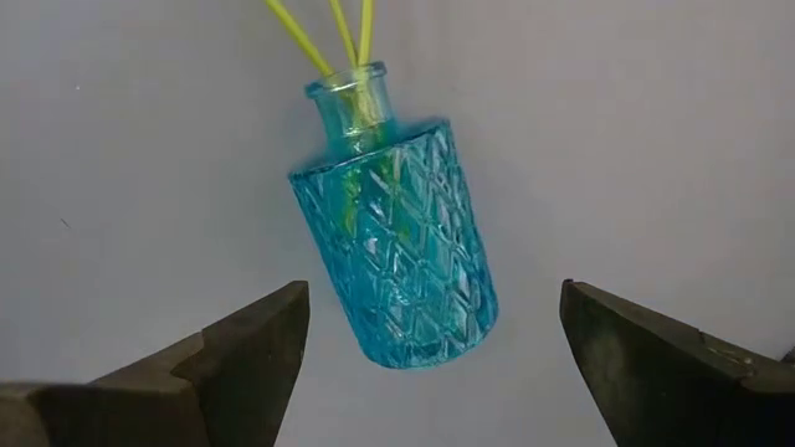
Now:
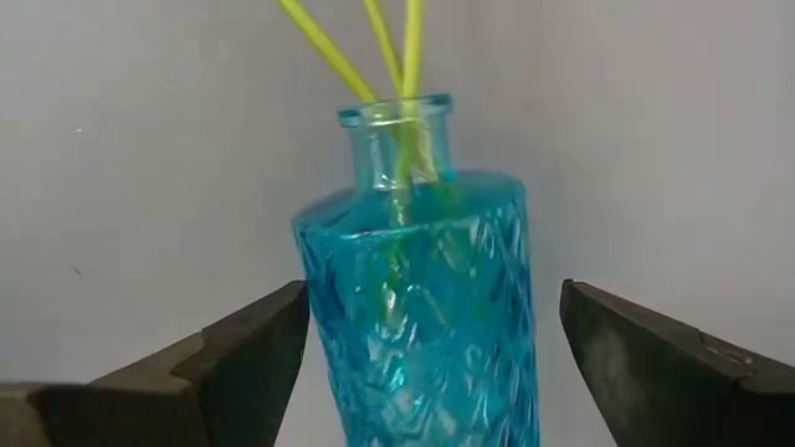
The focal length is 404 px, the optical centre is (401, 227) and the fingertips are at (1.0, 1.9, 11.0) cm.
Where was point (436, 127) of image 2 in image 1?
[378, 87]
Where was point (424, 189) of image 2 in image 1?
[378, 130]
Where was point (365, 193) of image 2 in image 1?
[336, 140]
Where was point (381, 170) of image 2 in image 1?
[345, 123]
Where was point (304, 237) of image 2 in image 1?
[298, 179]
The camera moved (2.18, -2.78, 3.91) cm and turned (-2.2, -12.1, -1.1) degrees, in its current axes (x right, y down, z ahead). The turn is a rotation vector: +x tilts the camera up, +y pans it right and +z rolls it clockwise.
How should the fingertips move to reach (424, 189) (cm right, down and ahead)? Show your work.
Match in image 1: (378, 130)
Lens distortion: small
Corrected for the turn = (378, 130) rotated by (2.2, 12.1, 1.1) degrees = (466, 113)
Shift in y = 113 - 189 = -76 px
Pixels from centre = 113 - 227 = -114 px
Depth = (focal length * move down - pixels from centre * move ahead) / shift = (404 * (-2.78) - (-114) * 3.91) / (-76) = (-1123.12 - (-445.74)) / (-76) = -677.38 / (-76) = 8.9 cm
Right of the camera = (x - centre x) * depth / focal length = (424 - 401) * 8.9 / 404 = 0.5 cm
Down from the camera = (y - centre y) * depth / focal length = (189 - 227) * 8.9 / 404 = -0.8 cm
From the fingertips = (right, down, depth) - fingertips = (0.5, -0.8, 8.9) - (1.0, 1.9, 11.0) = (-0.5, -2.7, -2.1) cm
Between the fingers? no
